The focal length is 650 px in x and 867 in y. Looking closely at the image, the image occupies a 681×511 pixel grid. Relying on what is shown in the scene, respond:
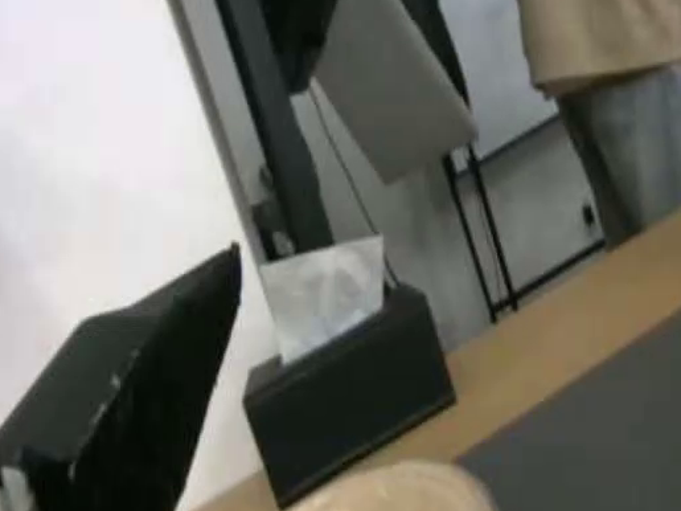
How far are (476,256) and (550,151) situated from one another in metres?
0.53

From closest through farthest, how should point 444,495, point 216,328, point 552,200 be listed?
point 216,328 < point 444,495 < point 552,200

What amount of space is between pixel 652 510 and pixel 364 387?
1.061 ft

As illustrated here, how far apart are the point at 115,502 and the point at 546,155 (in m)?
3.02

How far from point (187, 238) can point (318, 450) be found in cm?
27.6

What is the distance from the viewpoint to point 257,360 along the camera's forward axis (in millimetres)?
799

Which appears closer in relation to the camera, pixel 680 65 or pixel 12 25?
pixel 12 25

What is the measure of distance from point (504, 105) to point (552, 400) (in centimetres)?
245.1

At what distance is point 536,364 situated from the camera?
0.63 meters

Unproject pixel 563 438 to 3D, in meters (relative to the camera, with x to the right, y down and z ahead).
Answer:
(0.177, 0.109, 0.482)

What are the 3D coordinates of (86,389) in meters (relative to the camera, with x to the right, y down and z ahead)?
(-0.034, 0.014, 0.091)

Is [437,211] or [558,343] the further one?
[437,211]

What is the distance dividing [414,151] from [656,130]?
87.7cm

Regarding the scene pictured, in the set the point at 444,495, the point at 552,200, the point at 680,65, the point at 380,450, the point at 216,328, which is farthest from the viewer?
the point at 552,200

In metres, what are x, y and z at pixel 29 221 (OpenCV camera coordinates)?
(-0.346, -0.028, 0.783)

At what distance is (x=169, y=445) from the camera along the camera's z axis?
0.10m

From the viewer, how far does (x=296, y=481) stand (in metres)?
0.64

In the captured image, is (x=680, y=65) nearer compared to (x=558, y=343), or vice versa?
(x=558, y=343)

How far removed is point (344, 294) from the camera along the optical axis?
0.68m

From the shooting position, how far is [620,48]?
120.1cm

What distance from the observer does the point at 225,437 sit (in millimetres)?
801

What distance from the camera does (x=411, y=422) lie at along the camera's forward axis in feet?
2.12

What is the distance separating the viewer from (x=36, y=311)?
78.7 cm
